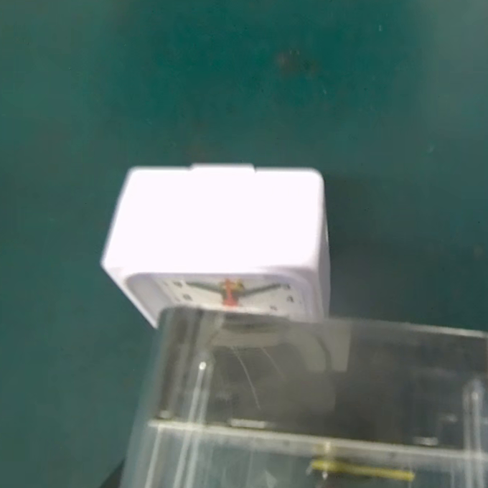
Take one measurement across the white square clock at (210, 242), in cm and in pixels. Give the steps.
Real span ≈ 6.4 cm
Edge pixels: (104, 248), (327, 237)
Span in the image = √((327 − 104)² + (248 − 237)²) = 223 px
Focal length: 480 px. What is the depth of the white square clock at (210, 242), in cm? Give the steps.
Depth = focal length × real span ÷ span in the image = 480 × 6.4 ÷ 223 = 13.8 cm
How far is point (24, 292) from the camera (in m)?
0.197
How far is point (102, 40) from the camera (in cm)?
26.2
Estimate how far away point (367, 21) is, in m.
0.260
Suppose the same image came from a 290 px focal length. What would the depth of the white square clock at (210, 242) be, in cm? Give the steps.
Depth = focal length × real span ÷ span in the image = 290 × 6.4 ÷ 223 = 8.3 cm
